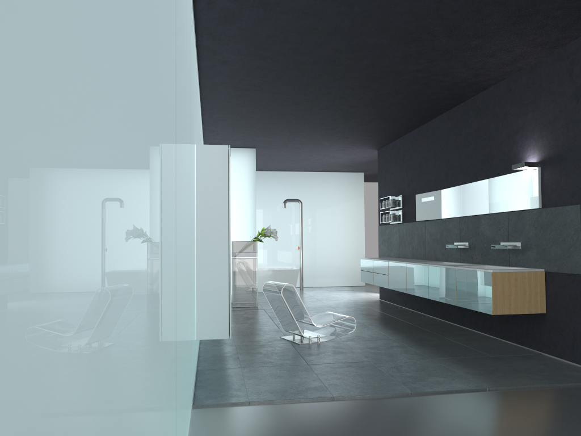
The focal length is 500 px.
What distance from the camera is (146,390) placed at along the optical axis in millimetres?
1369

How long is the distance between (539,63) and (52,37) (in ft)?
23.5

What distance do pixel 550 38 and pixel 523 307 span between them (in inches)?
128

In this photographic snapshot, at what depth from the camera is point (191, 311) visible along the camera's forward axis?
4.47 metres

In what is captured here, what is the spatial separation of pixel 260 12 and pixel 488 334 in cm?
571

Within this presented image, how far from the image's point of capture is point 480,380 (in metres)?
5.22

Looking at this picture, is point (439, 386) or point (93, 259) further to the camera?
point (439, 386)

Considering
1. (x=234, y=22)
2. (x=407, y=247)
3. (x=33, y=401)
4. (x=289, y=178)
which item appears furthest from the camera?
(x=289, y=178)

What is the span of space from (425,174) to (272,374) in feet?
19.6

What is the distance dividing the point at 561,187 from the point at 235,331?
5208 mm

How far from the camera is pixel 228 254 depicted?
5.75m

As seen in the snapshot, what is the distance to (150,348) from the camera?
1448 millimetres

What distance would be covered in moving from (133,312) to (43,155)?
67cm

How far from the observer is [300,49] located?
240 inches

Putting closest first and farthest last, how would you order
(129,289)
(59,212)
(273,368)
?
(59,212)
(129,289)
(273,368)

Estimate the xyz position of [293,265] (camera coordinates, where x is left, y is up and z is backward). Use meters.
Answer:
(-0.08, -1.12, -15.29)

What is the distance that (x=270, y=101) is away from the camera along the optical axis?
27.4ft

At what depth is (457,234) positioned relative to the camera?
8.67 m

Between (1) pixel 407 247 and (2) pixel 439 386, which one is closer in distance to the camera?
(2) pixel 439 386

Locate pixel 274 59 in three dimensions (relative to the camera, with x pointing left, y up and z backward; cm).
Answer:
(21, 216, -642)

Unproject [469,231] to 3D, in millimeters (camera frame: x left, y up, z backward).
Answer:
(-2936, -39, -8251)

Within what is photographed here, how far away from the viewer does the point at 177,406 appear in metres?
2.63

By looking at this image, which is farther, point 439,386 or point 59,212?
point 439,386
